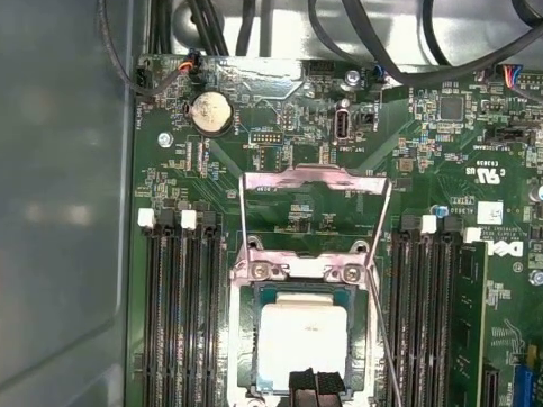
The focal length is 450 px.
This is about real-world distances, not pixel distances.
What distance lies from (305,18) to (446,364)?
0.200 m

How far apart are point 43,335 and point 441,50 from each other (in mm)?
224

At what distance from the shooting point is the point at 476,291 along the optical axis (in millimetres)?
199

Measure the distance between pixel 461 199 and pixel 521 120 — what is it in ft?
0.170

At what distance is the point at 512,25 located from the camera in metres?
0.242

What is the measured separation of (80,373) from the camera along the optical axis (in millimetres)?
187

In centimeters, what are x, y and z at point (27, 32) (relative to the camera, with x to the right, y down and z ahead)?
(-7.7, -5.4, 14.4)

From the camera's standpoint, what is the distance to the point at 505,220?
0.740ft

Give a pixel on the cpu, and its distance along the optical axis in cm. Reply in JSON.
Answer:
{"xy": [301, 338], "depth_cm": 21.9}

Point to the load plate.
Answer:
[314, 180]

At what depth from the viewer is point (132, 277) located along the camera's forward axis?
23.1cm

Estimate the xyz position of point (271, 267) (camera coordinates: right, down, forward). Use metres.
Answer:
(0.000, 0.032, 0.224)

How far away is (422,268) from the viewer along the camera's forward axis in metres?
0.223

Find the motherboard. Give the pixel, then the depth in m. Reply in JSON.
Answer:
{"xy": [460, 147], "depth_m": 0.228}

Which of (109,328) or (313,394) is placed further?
(109,328)

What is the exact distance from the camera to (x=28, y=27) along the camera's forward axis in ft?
0.476

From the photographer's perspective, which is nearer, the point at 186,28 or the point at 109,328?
the point at 109,328

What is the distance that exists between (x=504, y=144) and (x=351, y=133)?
0.080 metres

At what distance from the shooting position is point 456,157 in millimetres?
228
